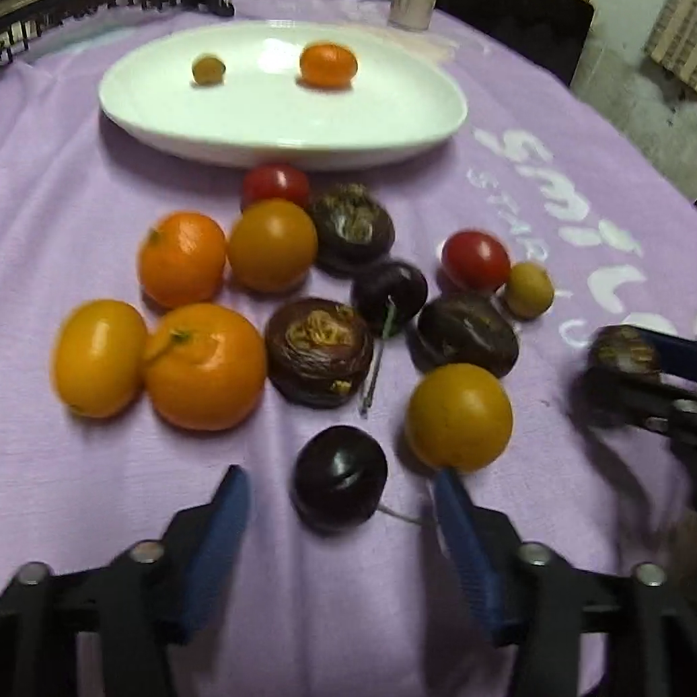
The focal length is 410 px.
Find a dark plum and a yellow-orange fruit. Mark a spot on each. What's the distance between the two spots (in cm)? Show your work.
Dark plum: pixel (338, 479), depth ≈ 11.0 cm
Yellow-orange fruit: pixel (459, 416), depth ≈ 12.1 cm
Difference across the image ≈ 4.0 cm
Depth difference = 12.1 - 11.0 = 1.1 cm
Total distance = √(difference across the image² + depth difference²) = √(4.0² + 1.1²) = 4.1 cm
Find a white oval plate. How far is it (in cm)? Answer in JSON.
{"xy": [231, 122], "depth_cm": 22.4}
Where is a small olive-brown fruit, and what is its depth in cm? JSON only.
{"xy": [207, 70], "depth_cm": 23.6}
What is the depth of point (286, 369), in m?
0.135
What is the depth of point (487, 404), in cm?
12.2
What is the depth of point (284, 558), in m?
0.115
